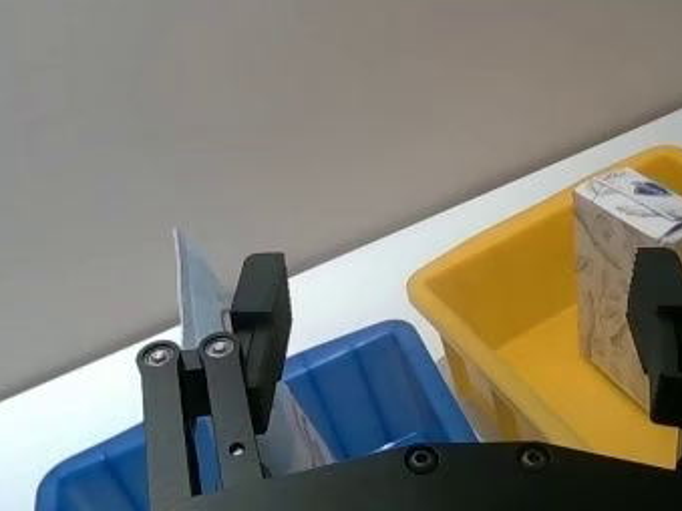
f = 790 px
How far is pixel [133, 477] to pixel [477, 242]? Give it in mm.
192 mm
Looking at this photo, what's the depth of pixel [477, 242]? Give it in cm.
38.9 cm
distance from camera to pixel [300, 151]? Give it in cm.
49.7 cm
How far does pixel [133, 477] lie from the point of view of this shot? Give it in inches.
14.9 in
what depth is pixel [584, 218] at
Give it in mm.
325 mm
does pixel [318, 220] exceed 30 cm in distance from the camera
yes
